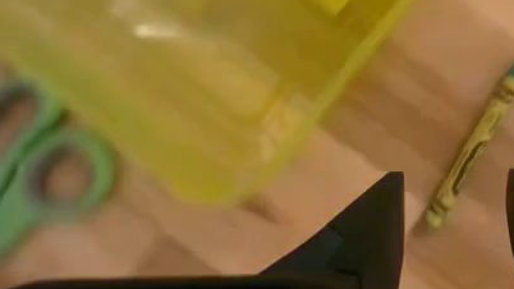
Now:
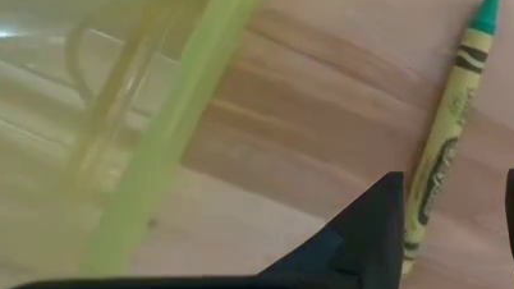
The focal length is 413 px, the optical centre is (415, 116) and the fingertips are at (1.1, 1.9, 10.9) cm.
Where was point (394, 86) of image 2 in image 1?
[453, 102]
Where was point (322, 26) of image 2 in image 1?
[417, 58]
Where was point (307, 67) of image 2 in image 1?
[403, 80]
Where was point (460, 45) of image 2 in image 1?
[500, 84]
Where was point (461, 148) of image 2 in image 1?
[488, 151]
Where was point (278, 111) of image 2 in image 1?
[381, 104]
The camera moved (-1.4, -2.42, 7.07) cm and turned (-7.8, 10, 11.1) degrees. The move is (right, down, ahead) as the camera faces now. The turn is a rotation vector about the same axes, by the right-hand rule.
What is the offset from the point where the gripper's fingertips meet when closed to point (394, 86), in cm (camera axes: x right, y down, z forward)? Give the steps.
In image 1: (453, 102)
Lens distortion: small
Without the rotation = (453, 102) rotated by (7.8, -10, -11.1) degrees = (372, 45)
Disparity in y = 45 - 86 = -41 px
Pixels from centre = 45 - 116 = -71 px
Depth = (focal length * move down - pixels from centre * move ahead) / disparity = (413 * (-2.42) - (-71) * 7.07) / (-41) = (-999.46 - (-501.97)) / (-41) = -497.49 / (-41) = 12.1 cm
Right of the camera = (x - centre x) * depth / focal length = (394 - 415) * 12.1 / 413 = -0.6 cm
Down from the camera = (y - centre y) * depth / focal length = (86 - 116) * 12.1 / 413 = -0.9 cm
Offset = (right, down, depth) - fingertips = (-0.6, -0.9, 12.1) - (1.1, 1.9, 10.9) = (-1.7, -2.8, 1.2) cm
Between the fingers? no
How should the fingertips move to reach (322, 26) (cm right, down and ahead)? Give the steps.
In image 1: (417, 58)
Lens distortion: small
Without the rotation = (417, 58) rotated by (7.8, -10, -11.1) degrees = (326, 6)
Disparity in y = 6 - 26 = -20 px
Pixels from centre = 6 - 116 = -110 px
Depth = (focal length * move down - pixels from centre * move ahead) / disparity = (413 * (-2.42) - (-110) * 7.07) / (-20) = (-999.46 - (-777.7)) / (-20) = -221.76 / (-20) = 11.1 cm
Right of the camera = (x - centre x) * depth / focal length = (322 - 415) * 11.1 / 413 = -2.5 cm
Down from the camera = (y - centre y) * depth / focal length = (26 - 116) * 11.1 / 413 = -2.4 cm
Offset = (right, down, depth) - fingertips = (-2.5, -2.4, 11.1) - (1.1, 1.9, 10.9) = (-3.6, -4.3, 0.2) cm
Between the fingers? no
